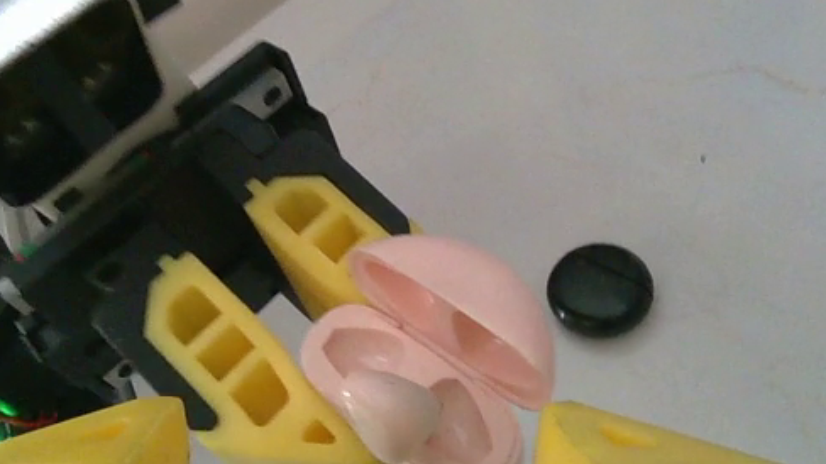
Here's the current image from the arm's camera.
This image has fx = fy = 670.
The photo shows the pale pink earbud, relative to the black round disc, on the left.
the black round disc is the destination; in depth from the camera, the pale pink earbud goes farther
